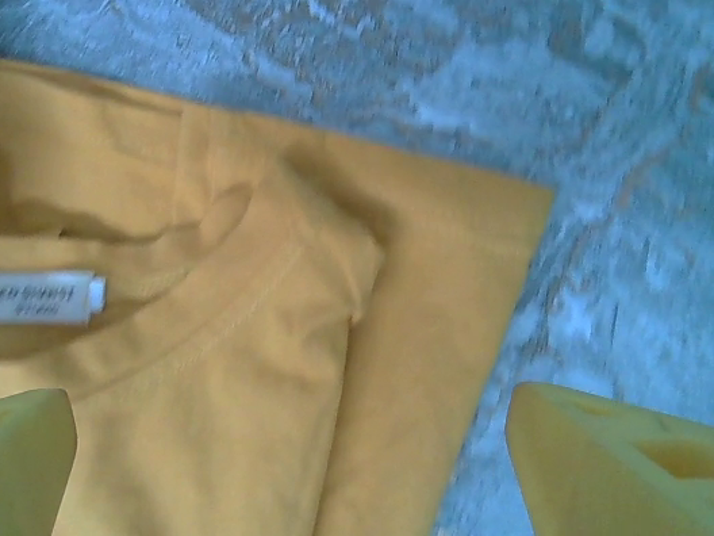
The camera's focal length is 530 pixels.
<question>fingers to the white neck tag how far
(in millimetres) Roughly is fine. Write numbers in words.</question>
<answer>one hundred twenty millimetres</answer>
